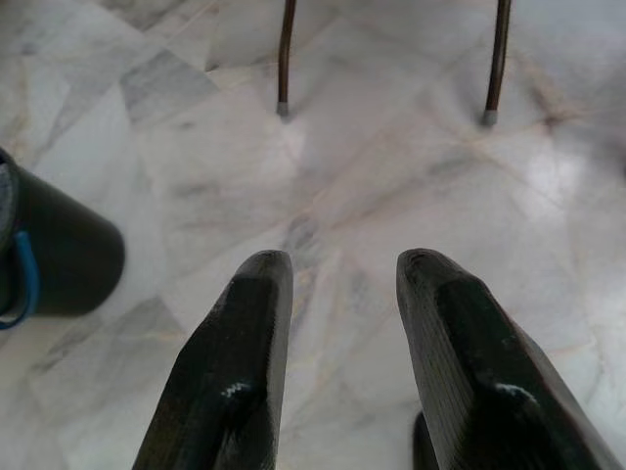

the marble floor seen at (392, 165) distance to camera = 31.4 inches
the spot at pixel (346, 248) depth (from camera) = 29.5 inches
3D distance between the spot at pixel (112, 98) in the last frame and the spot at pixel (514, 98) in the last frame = 36.8 inches
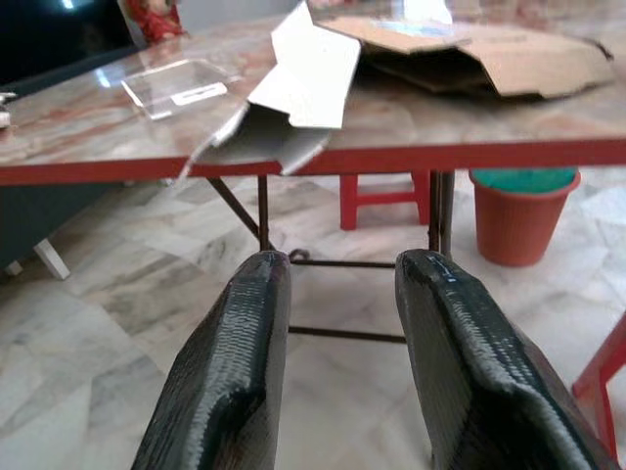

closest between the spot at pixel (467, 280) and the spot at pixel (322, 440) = the spot at pixel (467, 280)
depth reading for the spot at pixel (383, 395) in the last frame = 36.0 inches
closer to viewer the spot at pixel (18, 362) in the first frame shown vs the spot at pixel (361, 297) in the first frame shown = the spot at pixel (361, 297) in the first frame shown
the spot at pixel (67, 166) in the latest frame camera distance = 13.3 inches
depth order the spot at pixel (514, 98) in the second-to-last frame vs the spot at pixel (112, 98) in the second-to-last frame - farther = the spot at pixel (112, 98) in the second-to-last frame
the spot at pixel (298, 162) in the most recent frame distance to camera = 8.6 inches
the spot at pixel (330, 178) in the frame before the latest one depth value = 32.1 inches
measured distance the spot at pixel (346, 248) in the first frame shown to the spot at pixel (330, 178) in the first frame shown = 6.1 inches
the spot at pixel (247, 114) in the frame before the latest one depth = 35.5 inches
